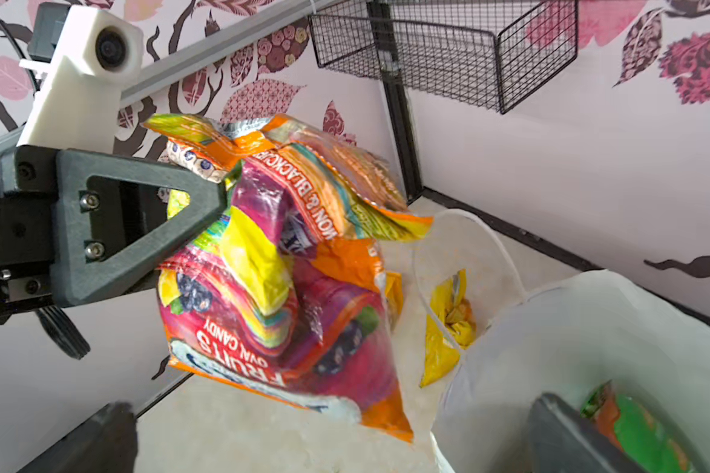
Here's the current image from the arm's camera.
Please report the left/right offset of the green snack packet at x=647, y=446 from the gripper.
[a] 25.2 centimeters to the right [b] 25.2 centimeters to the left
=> [a] 25.2 centimeters to the right
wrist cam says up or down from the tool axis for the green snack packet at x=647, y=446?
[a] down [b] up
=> [a] down
